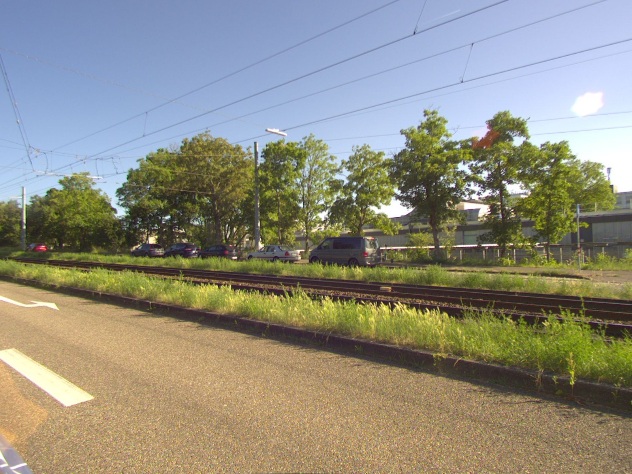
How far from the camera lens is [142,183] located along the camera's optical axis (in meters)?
46.4

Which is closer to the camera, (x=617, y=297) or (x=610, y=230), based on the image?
(x=617, y=297)

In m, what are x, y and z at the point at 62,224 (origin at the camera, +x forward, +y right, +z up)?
(69.07, -45.67, 2.22)

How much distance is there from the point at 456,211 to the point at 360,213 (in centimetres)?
1188

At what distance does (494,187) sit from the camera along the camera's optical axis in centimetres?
2606

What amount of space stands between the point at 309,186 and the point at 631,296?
103 ft

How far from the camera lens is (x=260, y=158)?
122ft

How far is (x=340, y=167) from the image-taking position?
3596 centimetres

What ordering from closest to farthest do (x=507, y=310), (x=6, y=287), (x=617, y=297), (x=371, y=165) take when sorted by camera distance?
1. (x=507, y=310)
2. (x=617, y=297)
3. (x=6, y=287)
4. (x=371, y=165)

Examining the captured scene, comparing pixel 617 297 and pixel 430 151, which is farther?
pixel 430 151

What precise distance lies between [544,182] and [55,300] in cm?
2607

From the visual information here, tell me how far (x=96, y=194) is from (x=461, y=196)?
61.4 metres

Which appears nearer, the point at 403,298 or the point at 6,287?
the point at 403,298

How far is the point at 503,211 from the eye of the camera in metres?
26.7

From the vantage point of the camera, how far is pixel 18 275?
606 inches

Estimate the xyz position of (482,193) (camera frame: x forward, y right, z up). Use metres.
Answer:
(26.22, 10.85, 2.77)

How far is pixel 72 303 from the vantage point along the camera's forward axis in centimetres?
971

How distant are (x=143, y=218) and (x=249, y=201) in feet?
71.0

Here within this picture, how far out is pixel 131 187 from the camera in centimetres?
4487

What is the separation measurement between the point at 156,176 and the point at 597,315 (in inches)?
1796

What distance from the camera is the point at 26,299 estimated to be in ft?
34.0

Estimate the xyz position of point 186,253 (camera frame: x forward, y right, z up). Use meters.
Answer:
(34.58, -11.50, -1.43)

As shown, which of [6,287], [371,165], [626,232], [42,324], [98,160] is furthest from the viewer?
[626,232]
